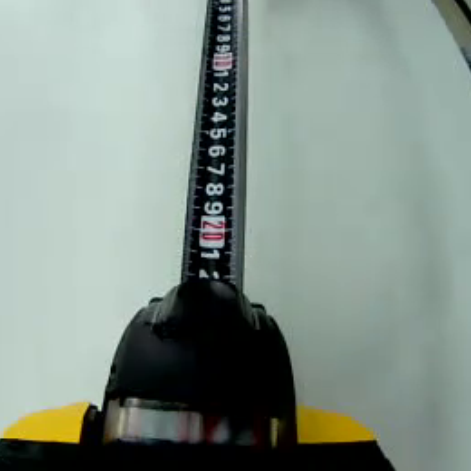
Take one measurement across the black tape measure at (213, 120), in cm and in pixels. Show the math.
Real size ≈ 2.4 cm
Opposite edges: (195, 119), (244, 123)
Size in pixels = √((244 − 195)² + (123 − 119)²) = 49 px
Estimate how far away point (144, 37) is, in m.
0.214
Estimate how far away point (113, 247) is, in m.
0.165
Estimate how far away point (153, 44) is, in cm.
21.1
